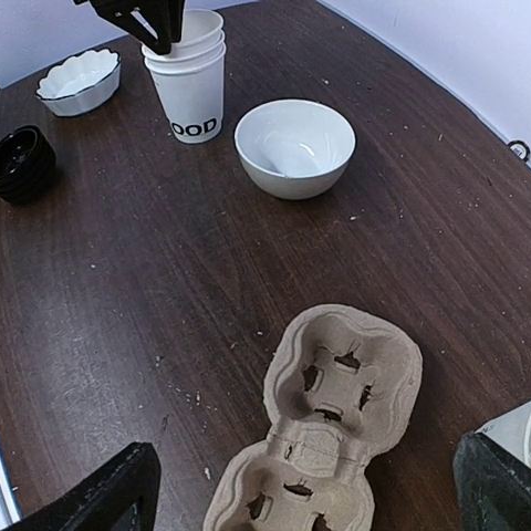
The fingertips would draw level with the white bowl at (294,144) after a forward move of 35 cm.
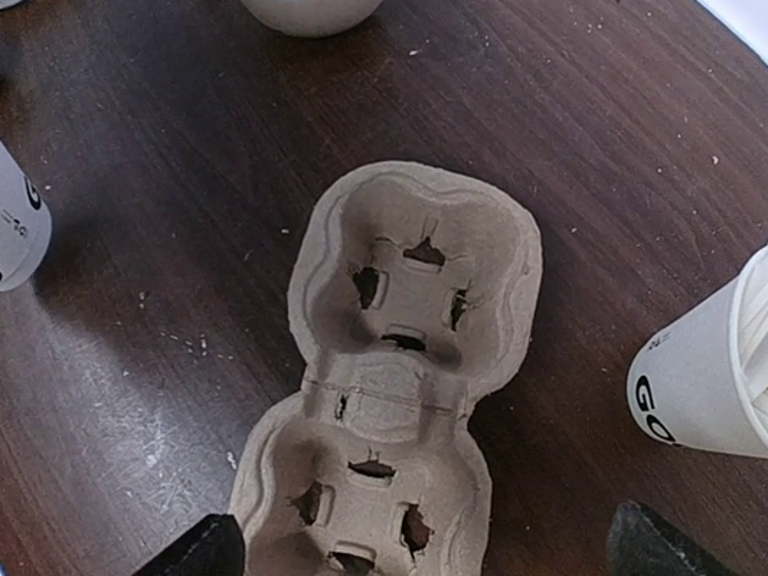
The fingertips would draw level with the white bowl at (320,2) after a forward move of 23 cm.
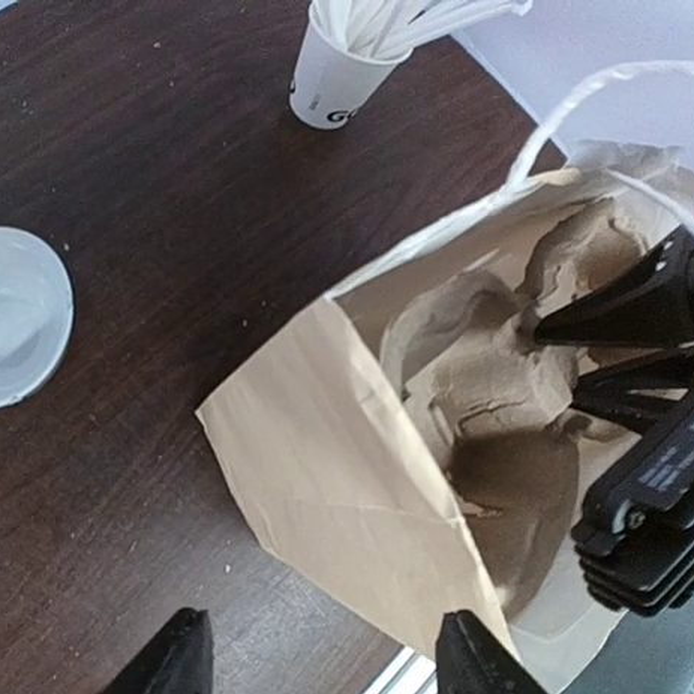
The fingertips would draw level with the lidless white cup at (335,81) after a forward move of 36 cm.
